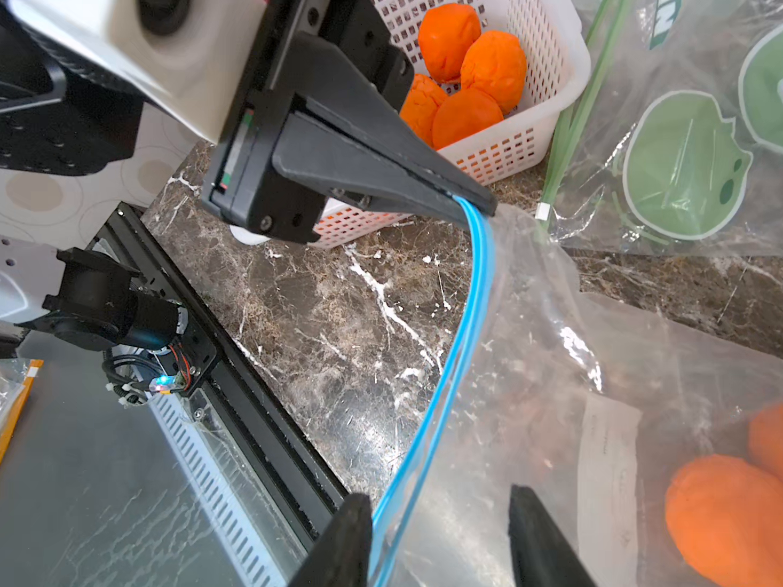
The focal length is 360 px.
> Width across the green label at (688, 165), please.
My estimate is 9.4 cm.
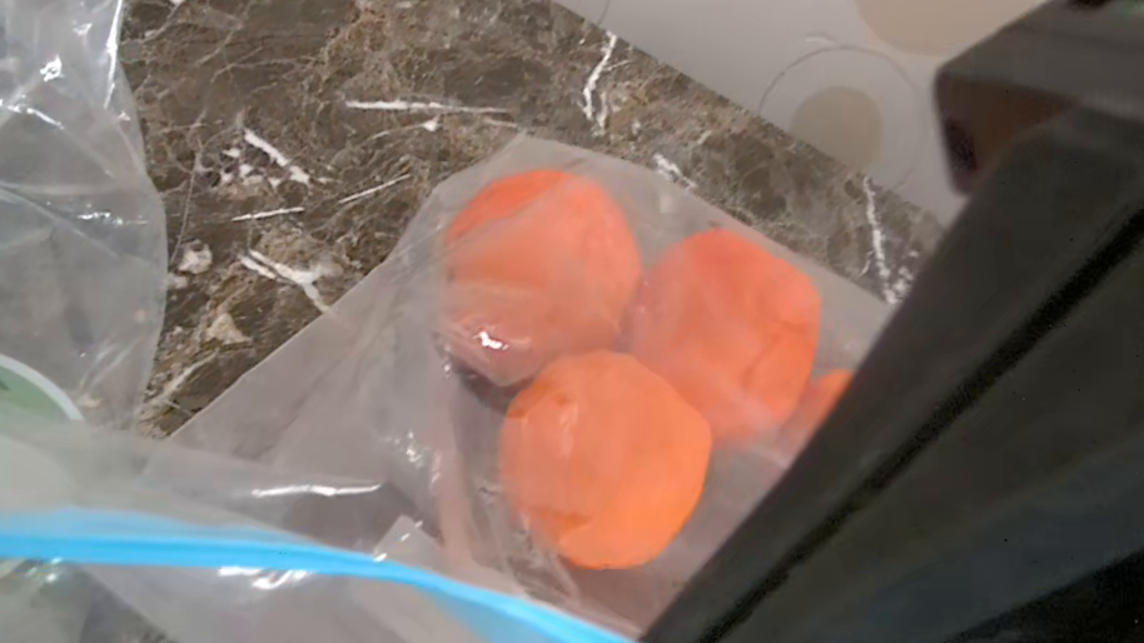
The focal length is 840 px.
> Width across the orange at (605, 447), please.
My estimate is 6.8 cm.
